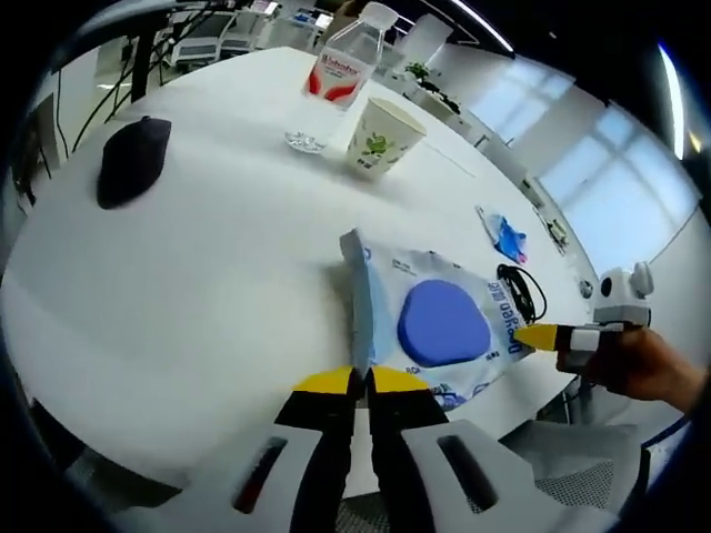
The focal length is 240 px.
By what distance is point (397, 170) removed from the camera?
1.034 feet

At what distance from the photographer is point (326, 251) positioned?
0.558 ft

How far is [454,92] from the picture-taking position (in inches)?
146.28

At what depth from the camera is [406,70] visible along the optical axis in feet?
8.705

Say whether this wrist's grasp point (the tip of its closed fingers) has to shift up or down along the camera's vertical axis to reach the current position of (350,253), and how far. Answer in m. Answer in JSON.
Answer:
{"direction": "up", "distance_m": 0.058}

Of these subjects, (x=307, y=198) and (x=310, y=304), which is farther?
(x=307, y=198)

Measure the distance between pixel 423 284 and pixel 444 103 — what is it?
355.0cm

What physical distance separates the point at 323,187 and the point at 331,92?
0.092m

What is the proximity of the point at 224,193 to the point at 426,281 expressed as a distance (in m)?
0.170

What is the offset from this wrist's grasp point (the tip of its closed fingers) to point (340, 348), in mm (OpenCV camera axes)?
(-11, 0, 11)

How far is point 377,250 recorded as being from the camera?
0.179 m

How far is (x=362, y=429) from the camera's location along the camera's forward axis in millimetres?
112

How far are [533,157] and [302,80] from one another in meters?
3.154

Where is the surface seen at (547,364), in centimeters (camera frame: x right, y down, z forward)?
(30.3, 16.4, 27.0)

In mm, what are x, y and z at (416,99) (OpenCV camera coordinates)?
(872, -2685, 3068)

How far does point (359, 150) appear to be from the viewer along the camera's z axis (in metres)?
0.227

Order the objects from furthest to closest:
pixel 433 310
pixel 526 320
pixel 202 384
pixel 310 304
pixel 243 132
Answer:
1. pixel 526 320
2. pixel 243 132
3. pixel 433 310
4. pixel 310 304
5. pixel 202 384

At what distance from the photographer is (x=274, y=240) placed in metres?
0.152

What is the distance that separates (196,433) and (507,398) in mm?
267

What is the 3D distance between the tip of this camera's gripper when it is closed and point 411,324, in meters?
0.048

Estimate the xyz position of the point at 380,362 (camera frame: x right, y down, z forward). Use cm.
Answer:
(1.1, 5.9, 13.2)

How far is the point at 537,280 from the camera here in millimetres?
439

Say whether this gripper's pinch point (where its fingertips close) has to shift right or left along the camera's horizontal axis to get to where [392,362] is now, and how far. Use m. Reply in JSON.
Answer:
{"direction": "right", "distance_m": 0.022}

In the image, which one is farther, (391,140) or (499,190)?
(499,190)

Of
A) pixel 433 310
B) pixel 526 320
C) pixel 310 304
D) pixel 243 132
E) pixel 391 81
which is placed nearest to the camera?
pixel 310 304

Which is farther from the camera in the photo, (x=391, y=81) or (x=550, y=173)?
(x=391, y=81)

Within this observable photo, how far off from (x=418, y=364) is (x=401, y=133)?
0.203 meters
